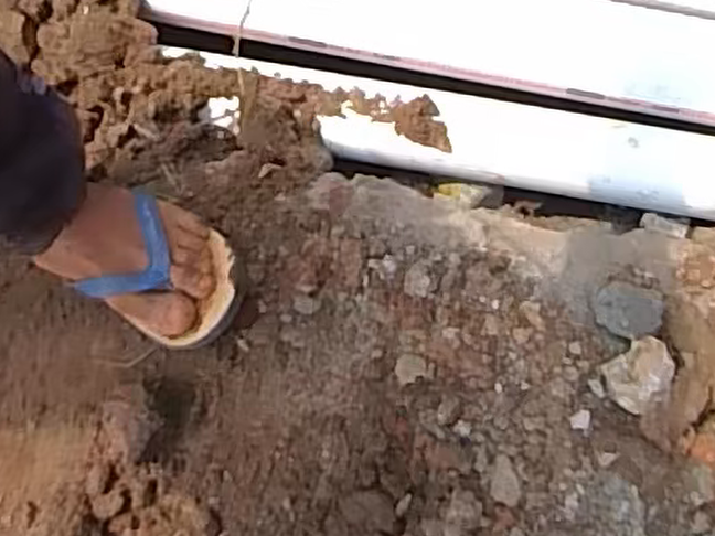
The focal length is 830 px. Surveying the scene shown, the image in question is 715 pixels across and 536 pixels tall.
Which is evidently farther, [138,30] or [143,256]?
[138,30]

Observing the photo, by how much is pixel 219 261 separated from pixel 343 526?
0.787 feet

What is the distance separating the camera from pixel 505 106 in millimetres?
870

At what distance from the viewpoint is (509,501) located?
65.2cm

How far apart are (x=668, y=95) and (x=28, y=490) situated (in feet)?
2.294

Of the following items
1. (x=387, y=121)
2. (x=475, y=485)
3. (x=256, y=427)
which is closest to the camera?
(x=475, y=485)

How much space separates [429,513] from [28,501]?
0.339 m

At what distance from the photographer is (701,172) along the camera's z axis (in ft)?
2.651

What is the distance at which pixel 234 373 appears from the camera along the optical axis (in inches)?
29.32

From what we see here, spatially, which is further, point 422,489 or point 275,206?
point 275,206

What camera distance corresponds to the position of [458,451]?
0.680 m

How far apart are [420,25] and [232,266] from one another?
0.332 m

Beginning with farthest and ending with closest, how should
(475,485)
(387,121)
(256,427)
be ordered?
(387,121), (256,427), (475,485)

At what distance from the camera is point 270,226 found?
77.2 cm

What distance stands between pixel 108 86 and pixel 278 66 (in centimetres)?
17.1

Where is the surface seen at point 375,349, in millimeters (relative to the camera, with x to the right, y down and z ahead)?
(18, 68, 729)

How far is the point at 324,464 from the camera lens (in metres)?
0.706

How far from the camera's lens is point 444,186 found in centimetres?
90.8

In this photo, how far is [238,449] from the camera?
732 mm

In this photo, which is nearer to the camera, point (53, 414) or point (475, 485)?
point (475, 485)

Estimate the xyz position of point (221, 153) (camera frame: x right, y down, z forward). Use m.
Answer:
(-0.139, -0.120, 0.884)

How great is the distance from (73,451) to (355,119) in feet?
1.299

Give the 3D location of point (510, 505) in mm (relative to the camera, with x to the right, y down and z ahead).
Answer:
(118, 181, 650)
